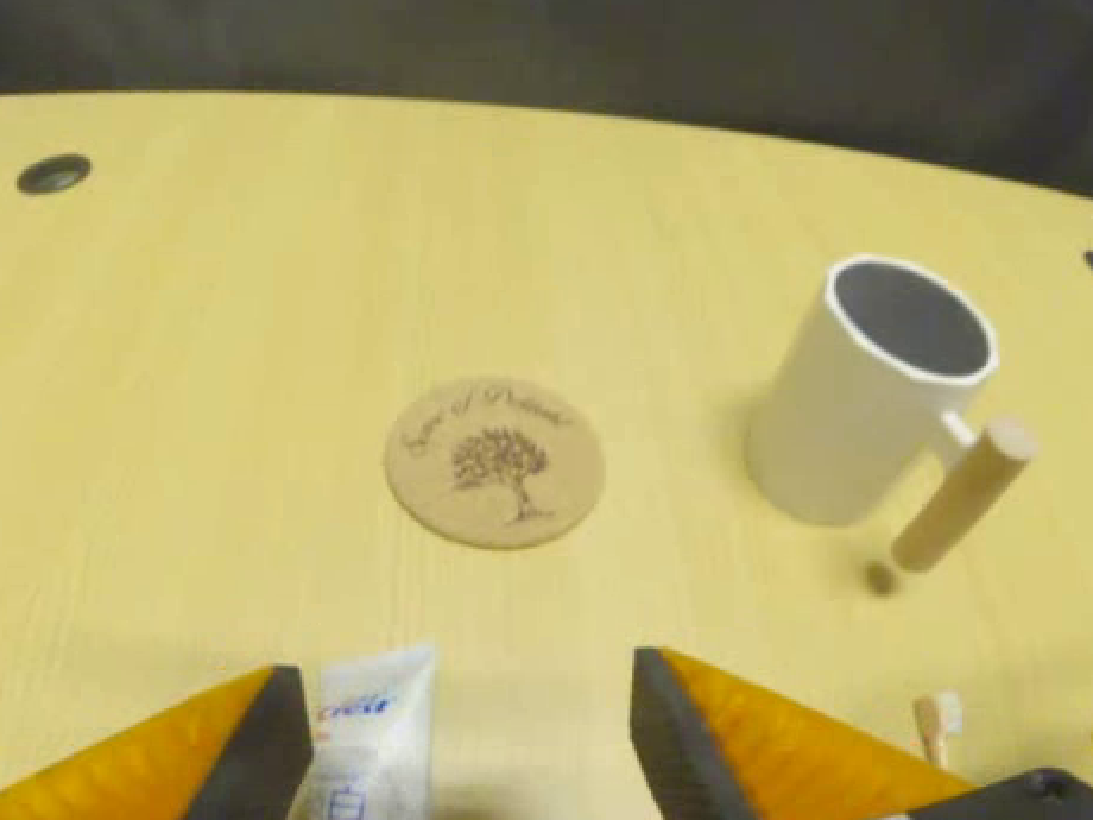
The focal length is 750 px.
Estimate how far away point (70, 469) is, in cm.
30.9
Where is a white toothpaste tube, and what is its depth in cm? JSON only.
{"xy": [374, 721], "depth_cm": 19.9}
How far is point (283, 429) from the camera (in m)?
0.34
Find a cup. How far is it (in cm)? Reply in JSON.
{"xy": [892, 371], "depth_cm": 25.5}
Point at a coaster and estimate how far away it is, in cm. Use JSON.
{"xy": [490, 455], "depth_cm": 34.1}
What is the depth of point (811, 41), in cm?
64.8
